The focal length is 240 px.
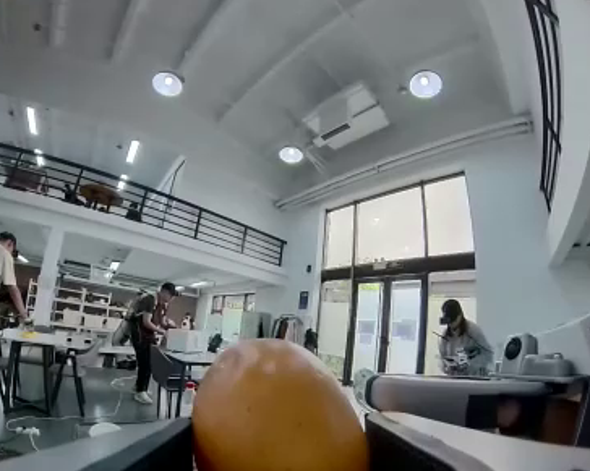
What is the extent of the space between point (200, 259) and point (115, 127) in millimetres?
3203

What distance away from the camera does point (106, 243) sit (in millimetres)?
3948

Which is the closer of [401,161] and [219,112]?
[401,161]

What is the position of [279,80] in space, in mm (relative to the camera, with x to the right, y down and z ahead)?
(-256, -3063, 4668)

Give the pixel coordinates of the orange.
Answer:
(279, 447)

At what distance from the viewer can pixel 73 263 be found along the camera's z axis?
612.5 centimetres

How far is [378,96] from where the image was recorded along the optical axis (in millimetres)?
4591

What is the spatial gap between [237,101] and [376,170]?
323.2 cm

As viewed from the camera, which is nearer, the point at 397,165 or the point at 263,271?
the point at 397,165

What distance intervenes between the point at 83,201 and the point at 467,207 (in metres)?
7.152

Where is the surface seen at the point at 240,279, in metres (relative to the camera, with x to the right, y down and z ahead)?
(-1.392, 1.092, 6.130)

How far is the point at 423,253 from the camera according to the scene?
4402 millimetres

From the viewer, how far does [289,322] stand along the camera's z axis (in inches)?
205.14

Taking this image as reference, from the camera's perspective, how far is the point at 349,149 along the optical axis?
233.69 inches

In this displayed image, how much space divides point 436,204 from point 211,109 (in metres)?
5.130

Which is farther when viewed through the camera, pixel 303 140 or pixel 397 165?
pixel 303 140

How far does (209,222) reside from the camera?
553.4 centimetres

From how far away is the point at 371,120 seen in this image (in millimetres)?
4551
